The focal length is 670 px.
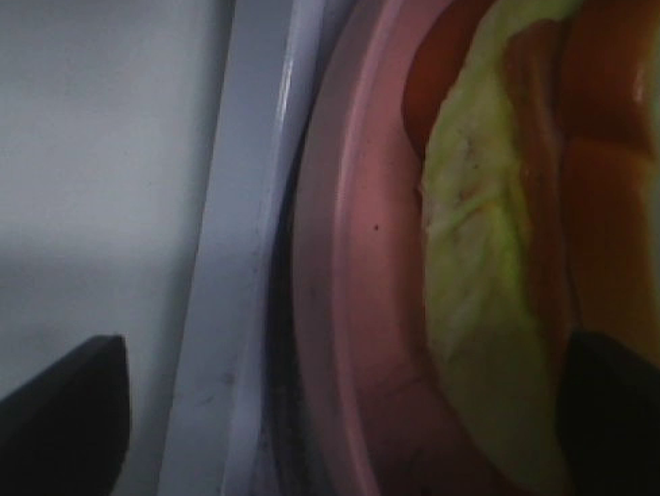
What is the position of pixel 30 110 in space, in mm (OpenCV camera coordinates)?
(-73, -34, 166)

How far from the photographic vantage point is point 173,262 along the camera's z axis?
193 millimetres

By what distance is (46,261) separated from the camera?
17.3 centimetres

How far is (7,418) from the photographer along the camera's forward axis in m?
0.09

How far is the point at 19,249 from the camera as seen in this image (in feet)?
0.55

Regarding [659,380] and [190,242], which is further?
[190,242]

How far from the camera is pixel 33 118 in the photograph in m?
0.17

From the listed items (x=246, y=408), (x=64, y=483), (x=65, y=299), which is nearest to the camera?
(x=64, y=483)

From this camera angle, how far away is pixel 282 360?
0.16 metres

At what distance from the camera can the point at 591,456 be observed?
110 millimetres

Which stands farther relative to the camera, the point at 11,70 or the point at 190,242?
the point at 190,242

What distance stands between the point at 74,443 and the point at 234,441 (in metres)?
0.06

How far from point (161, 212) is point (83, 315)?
0.03 m

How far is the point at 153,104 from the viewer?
0.18 m

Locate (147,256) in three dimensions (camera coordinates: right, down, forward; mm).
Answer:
(-50, 2, 188)

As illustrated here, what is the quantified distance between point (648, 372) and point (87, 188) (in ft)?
0.45

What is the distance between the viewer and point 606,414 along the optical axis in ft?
0.34

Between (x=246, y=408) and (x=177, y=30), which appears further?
(x=177, y=30)

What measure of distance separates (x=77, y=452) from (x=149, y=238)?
0.310ft

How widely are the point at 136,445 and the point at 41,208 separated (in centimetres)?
7.0

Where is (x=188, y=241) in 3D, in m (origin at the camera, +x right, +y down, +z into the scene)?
(-0.041, -0.002, 0.194)

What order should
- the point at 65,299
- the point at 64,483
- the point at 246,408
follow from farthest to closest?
the point at 65,299
the point at 246,408
the point at 64,483
